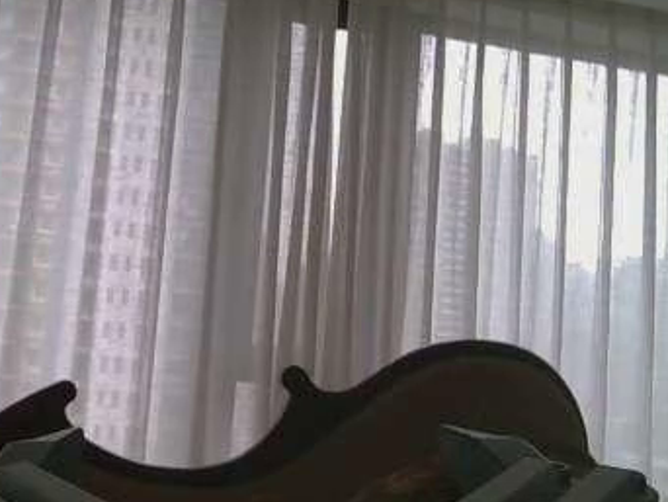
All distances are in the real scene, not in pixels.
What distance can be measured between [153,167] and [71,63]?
1.375 ft

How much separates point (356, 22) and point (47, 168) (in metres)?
1.18

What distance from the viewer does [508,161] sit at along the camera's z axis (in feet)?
9.41

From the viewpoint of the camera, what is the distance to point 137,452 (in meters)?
2.32

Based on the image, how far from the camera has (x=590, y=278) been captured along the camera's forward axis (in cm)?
292.0

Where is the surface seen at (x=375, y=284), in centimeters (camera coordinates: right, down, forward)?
(13.5, 11.1, 264.7)

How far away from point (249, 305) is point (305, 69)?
82.8 centimetres

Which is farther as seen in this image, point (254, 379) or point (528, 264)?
point (528, 264)

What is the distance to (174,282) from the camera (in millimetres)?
2412

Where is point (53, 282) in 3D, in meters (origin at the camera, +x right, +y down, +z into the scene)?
(-0.863, 0.095, 2.283)

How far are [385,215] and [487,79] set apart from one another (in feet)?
2.13

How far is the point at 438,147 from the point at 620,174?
722 millimetres

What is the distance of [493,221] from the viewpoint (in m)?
2.82

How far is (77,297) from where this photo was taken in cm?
230.2

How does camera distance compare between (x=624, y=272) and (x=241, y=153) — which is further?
(x=624, y=272)

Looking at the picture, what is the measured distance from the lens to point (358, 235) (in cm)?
264.8

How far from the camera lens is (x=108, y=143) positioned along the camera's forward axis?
2.38 m

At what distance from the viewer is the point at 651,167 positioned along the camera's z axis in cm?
305.0

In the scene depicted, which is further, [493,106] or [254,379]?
[493,106]

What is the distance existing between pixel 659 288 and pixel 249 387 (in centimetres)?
158.2

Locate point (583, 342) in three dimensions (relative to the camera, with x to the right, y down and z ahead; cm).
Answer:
(87.7, 32.8, 288.3)
